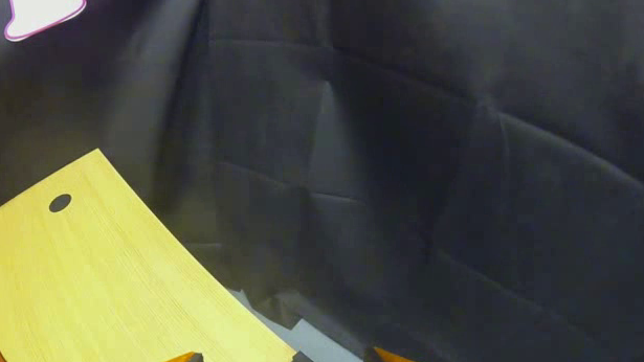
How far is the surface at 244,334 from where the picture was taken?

35.6cm

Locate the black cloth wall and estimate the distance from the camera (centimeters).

450,143, 54.3cm

